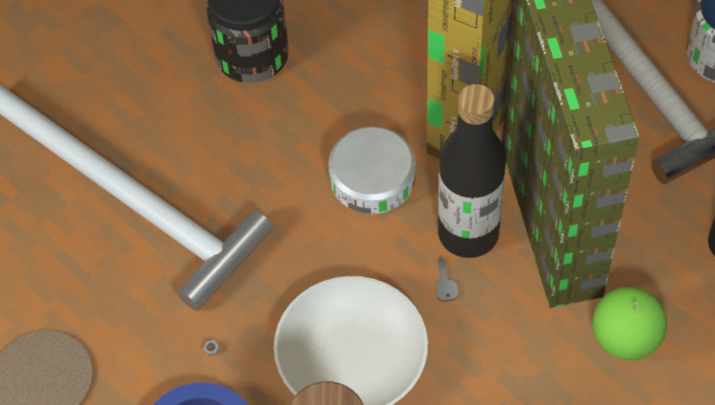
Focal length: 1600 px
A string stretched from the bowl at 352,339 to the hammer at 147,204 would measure 24 cm.
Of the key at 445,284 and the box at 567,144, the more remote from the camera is the key.
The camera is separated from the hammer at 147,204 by 156 cm.
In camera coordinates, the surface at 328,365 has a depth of 149 cm.
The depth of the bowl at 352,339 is 150 cm.
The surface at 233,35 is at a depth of 158 cm.
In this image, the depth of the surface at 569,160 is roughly 130 cm.
